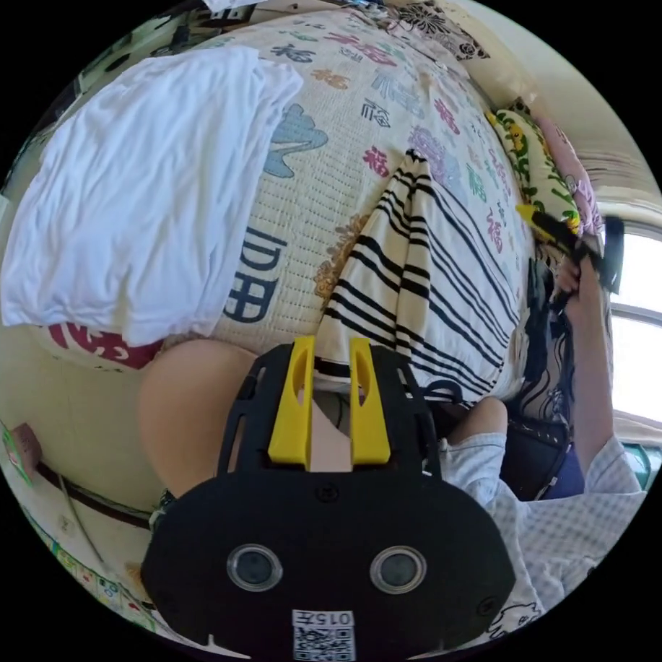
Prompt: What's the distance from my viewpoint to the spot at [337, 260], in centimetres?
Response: The camera is 23.9 centimetres from the spot at [337, 260].

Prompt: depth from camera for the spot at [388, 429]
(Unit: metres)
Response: The depth is 0.068 metres.

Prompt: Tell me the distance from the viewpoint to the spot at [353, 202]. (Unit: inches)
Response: It's 9.3 inches away.

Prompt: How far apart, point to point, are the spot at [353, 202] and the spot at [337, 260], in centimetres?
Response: roughly 8.8 centimetres

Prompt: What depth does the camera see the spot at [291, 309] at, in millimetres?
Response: 222 millimetres, roughly.

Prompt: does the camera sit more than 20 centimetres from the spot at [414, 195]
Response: Yep

